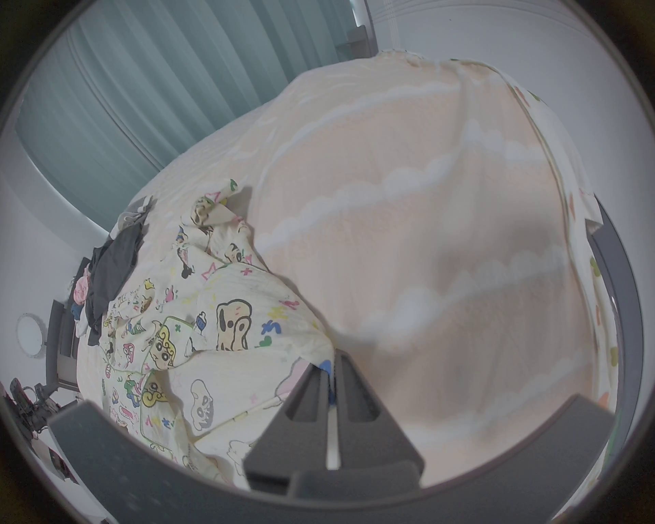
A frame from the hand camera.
Of the spot at pixel (x=401, y=413) and the spot at pixel (x=208, y=140), which one is farther from the camera?

Probably the spot at pixel (x=208, y=140).

How far back from the lens is the spot at pixel (x=469, y=367)?

Close to 0.066 m.

What's the depth to the spot at pixel (x=420, y=241)?

Roughly 0.085 m.

